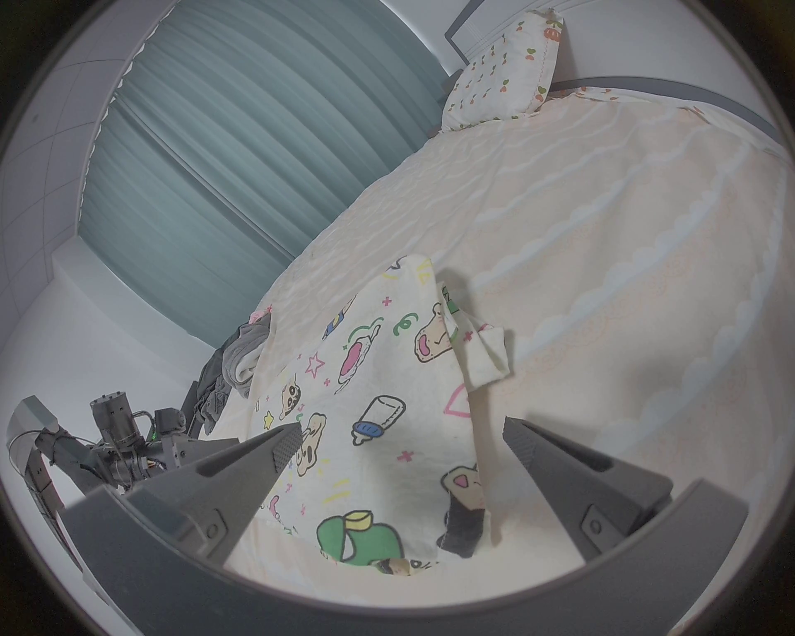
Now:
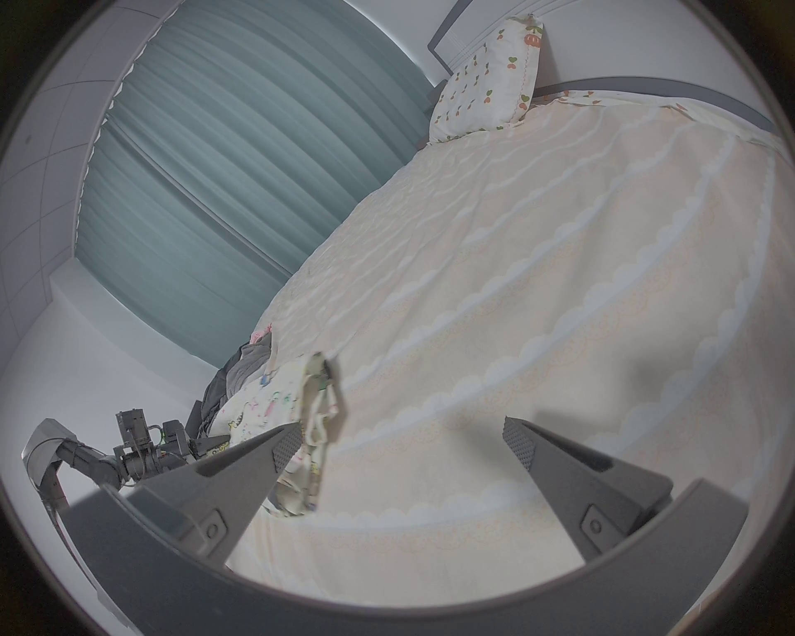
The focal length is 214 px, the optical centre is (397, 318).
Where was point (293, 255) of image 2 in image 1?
[297, 238]
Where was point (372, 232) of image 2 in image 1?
[378, 215]
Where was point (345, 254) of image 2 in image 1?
[350, 237]
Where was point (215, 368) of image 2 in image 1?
[213, 348]
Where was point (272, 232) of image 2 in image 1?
[277, 214]
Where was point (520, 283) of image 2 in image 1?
[535, 262]
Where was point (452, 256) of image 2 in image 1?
[462, 235]
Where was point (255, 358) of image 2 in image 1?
[253, 337]
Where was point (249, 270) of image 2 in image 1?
[252, 252]
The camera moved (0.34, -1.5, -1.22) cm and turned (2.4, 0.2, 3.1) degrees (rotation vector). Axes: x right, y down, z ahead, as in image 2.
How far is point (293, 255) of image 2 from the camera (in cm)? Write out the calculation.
In image 1: (297, 238)
Lens distortion: too large to triangulate
Depth by eye ≈ 150.4 cm
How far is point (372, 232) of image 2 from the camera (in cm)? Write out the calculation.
In image 1: (378, 215)
Lens distortion: small
With the camera's turn undone = (378, 215) rotated by (-2.4, -0.2, -3.1) degrees = (372, 227)
Shift in y = 227 - 232 = -5 px, too small to triangulate
Depth by eye ≈ 56.8 cm
